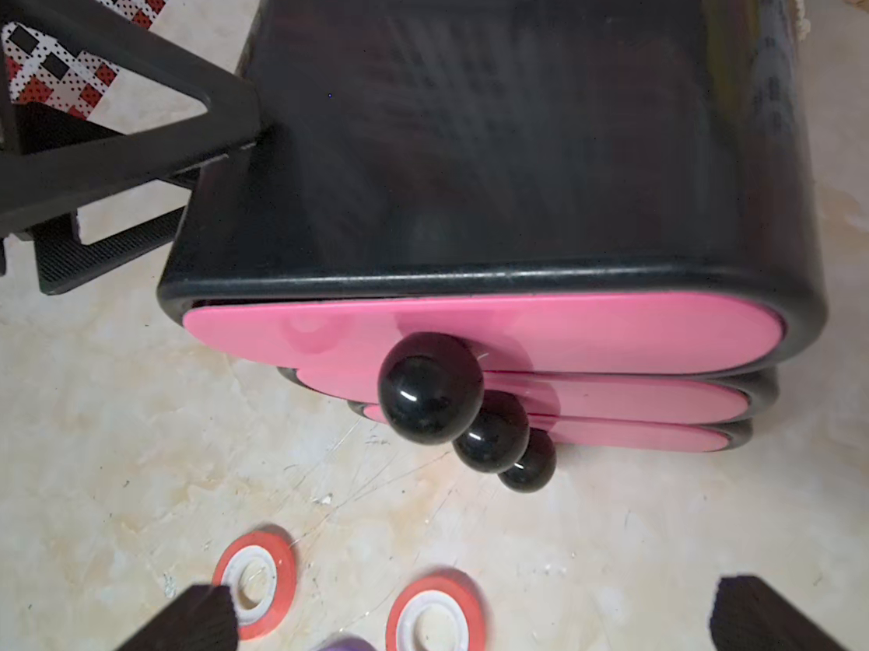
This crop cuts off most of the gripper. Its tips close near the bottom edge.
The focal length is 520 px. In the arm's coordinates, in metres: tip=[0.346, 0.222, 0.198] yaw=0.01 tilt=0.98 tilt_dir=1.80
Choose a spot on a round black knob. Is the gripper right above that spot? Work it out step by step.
Round black knob: at (428, 372)
Where the gripper would land: (592, 621)
Gap right in the image ~ -0.016 m
Gap up in the image ~ 0.054 m
Image right, in the arm's axes = (cos(yaw), sin(yaw)) = (cos(0.01), sin(0.01)) = (1.000, 0.010)
Image up, in the arm's axes = (-sin(yaw), cos(yaw)) = (-0.010, 1.000)
Move = gap right * image right + gap up * image up = -0.016 * (1.000, 0.010) + 0.054 * (-0.010, 1.000) = (-0.017, 0.054) m
Goal = tip + move = (0.346, 0.222) + (-0.017, 0.054) = (0.329, 0.276) m
Distance to move = sqrt((-0.017)**2 + 0.054**2) = 0.057 m
Lined up (within 0.02 m)? 0.057 >= 0.02, so no
